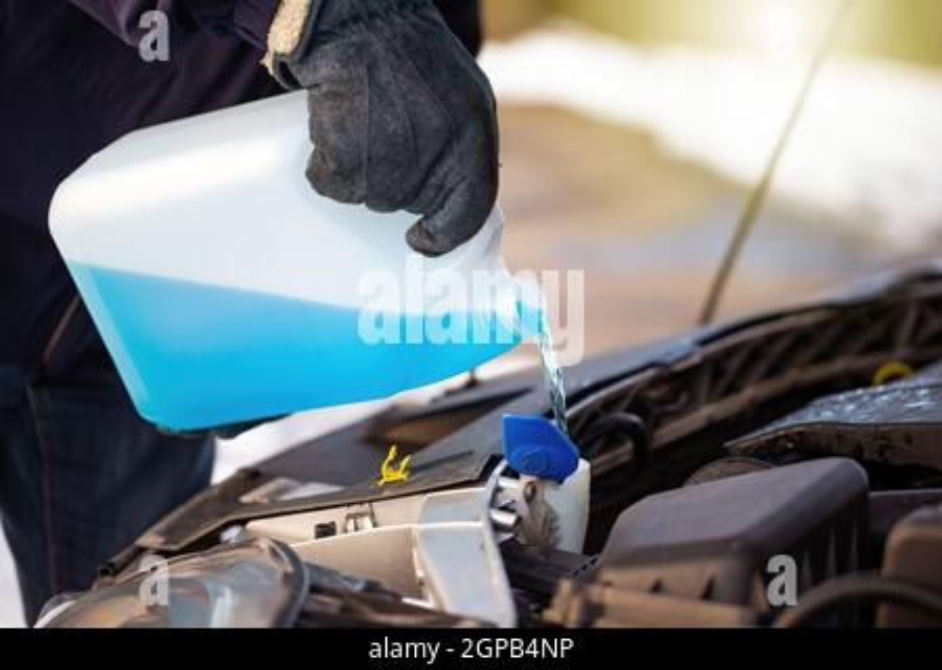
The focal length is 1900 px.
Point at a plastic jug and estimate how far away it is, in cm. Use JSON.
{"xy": [268, 277], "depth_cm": 121.6}
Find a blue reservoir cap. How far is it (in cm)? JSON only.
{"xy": [539, 449], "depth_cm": 115.4}
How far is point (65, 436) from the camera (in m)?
1.536
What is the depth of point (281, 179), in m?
1.192
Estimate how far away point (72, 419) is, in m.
1.532
